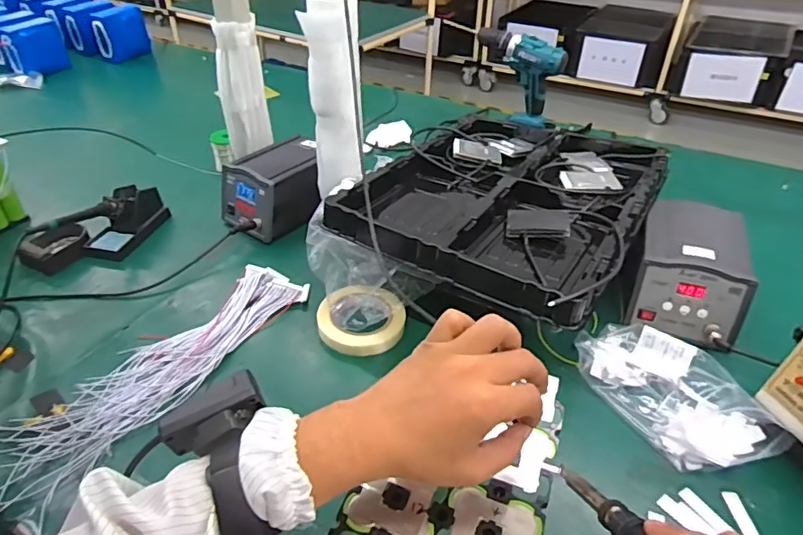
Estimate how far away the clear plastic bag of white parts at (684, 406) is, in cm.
61.7
